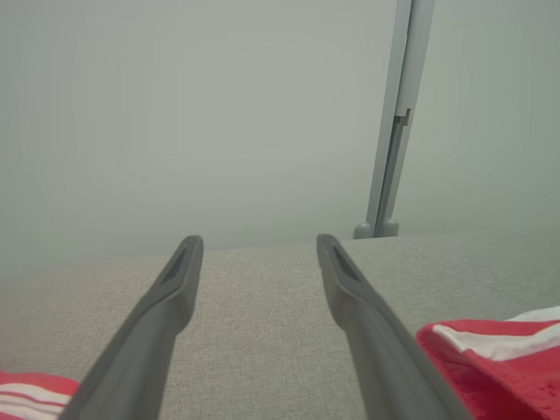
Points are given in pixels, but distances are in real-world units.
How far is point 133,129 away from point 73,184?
0.176 m

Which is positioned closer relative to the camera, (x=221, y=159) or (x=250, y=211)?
(x=221, y=159)

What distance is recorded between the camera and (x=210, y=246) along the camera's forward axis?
26.71 inches

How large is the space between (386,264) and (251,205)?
373 mm

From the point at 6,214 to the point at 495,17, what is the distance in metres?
1.082

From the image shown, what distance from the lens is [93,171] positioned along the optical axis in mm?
568

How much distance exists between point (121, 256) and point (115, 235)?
57 millimetres

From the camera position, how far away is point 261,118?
0.587 m

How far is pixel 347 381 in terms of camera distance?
0.680ft

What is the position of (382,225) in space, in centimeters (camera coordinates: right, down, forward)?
(26.7, 4.1, 75.8)

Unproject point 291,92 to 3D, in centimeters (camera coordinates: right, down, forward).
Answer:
(2.3, -23.2, 57.8)

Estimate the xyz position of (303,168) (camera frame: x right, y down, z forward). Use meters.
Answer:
(0.052, -0.092, 0.646)

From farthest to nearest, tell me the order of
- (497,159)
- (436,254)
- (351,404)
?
1. (497,159)
2. (436,254)
3. (351,404)

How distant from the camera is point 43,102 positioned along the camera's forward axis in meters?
0.503

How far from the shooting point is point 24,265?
2.034 feet

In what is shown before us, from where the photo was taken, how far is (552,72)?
0.634 meters

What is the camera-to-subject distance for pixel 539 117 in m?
0.674

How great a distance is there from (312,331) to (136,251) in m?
0.546

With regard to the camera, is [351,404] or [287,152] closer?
[351,404]

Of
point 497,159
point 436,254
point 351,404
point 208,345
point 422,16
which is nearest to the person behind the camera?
point 351,404

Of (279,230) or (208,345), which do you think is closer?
(208,345)

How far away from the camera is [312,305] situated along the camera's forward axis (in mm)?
282

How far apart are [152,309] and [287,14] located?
1.936ft
